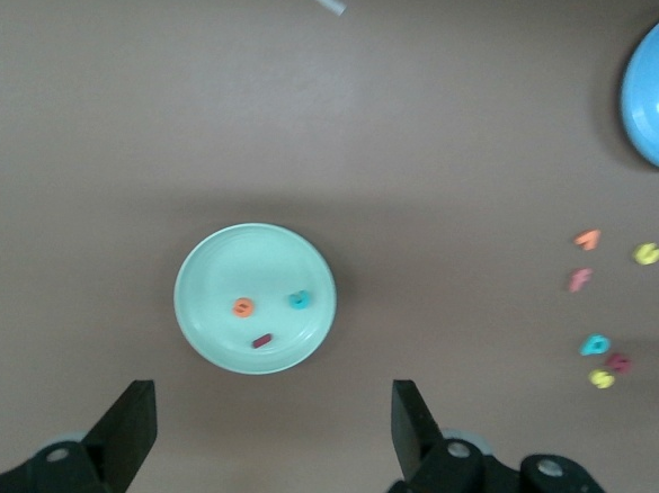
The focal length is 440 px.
**Question:** Estimate the left/right move needed to align the gripper with the green plate at 213,262.
**Answer:** I'd say 0.102 m left.

**Question:** 0.23 m forward along the gripper axis — would that still leave it short of the green plate at 213,262?
**Answer:** Yes.

